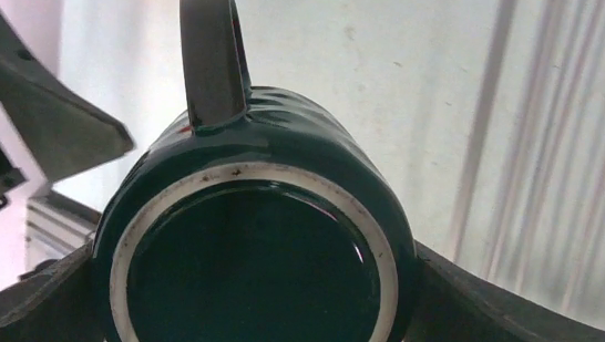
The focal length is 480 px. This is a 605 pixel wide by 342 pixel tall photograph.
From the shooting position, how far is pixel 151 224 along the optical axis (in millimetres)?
107

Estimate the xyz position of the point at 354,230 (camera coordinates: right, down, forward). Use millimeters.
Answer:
(12, 14, 111)

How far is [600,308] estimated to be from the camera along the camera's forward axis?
33.8 centimetres

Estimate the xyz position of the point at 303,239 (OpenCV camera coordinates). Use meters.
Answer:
(0.000, 0.016, 0.112)

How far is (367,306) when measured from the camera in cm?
11.6

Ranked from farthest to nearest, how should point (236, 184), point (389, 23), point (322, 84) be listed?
point (322, 84) → point (389, 23) → point (236, 184)

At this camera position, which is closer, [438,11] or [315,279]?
[315,279]

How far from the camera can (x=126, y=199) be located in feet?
0.345

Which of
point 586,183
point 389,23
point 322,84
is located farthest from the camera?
point 322,84

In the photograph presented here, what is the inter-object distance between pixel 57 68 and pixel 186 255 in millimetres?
735

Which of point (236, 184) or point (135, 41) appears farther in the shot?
point (135, 41)

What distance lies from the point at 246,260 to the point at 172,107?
1.607 ft

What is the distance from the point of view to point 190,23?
12.0 centimetres

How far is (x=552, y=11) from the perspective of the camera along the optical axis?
0.347 m

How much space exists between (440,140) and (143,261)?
12.70 inches

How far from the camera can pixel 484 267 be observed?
379mm

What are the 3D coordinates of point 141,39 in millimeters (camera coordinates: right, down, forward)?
(-206, -167, 597)

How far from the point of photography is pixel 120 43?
0.622 meters

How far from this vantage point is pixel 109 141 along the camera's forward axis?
0.204 m

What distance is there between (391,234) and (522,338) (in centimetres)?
4.1

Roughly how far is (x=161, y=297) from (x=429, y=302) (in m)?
0.064

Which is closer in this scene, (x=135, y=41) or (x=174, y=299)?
(x=174, y=299)

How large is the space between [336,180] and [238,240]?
2.7 centimetres
